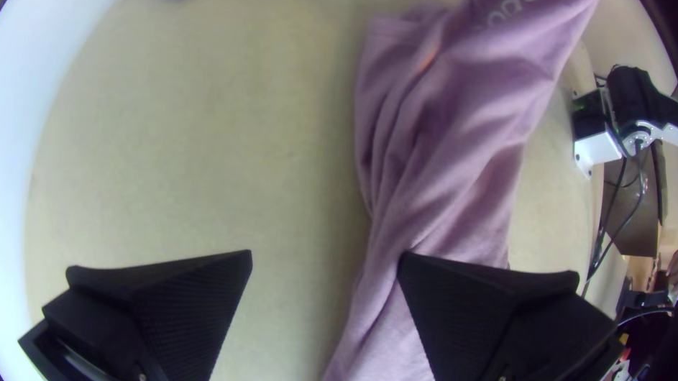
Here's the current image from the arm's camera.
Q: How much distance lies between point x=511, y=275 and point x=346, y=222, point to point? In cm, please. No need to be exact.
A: 12
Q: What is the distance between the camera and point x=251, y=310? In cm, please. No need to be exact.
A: 15
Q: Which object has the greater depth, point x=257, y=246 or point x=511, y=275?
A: point x=257, y=246
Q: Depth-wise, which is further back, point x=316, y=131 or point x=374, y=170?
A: point x=316, y=131
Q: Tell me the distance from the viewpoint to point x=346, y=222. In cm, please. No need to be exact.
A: 16
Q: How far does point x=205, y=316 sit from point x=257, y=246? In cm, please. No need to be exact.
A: 9
